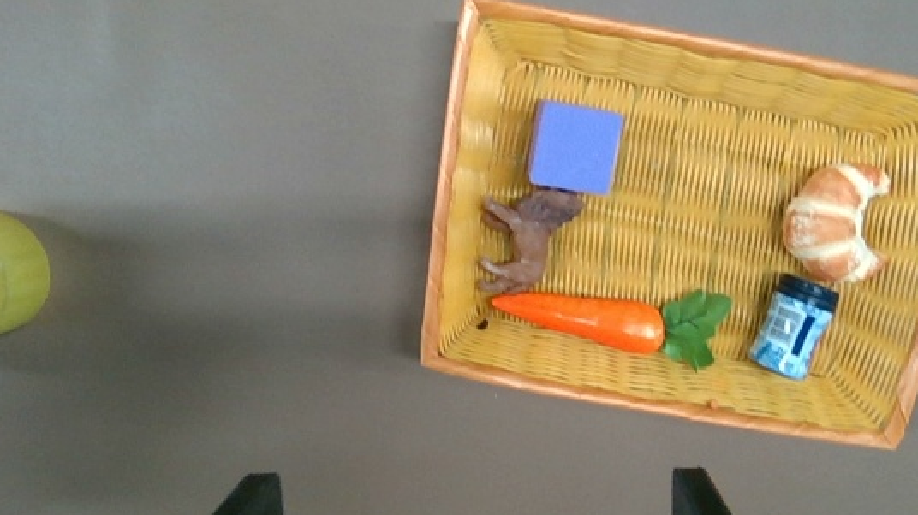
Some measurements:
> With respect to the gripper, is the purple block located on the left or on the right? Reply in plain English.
Measured against the claw, the purple block lies right.
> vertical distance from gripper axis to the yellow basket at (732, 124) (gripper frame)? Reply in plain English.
On the wrist cam picture, the yellow basket is away from where the fingers aim, vertically, by 109 mm up.
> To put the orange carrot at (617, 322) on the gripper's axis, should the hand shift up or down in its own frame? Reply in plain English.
In the gripper's frame, pointing straight at the orange carrot at (617, 322) requires the gripper to move down.
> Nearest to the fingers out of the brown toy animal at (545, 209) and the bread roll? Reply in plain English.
Of the brown toy animal at (545, 209) and the bread roll, the one the claw is nearest to is the brown toy animal.
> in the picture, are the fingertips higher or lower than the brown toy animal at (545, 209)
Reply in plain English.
In the picture, the fingertips appear lower than the brown toy animal at (545, 209).
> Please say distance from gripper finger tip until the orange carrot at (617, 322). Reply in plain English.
Right now, the orange carrot at (617, 322) is 388 mm from the gripper tips.
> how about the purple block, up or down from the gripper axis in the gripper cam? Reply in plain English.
In the wrist camera frame, the gripper points at the purple block by going up.
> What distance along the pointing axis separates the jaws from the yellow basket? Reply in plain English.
In the gripper's forward direction, the gap from the tips to the yellow basket measures 395 mm.
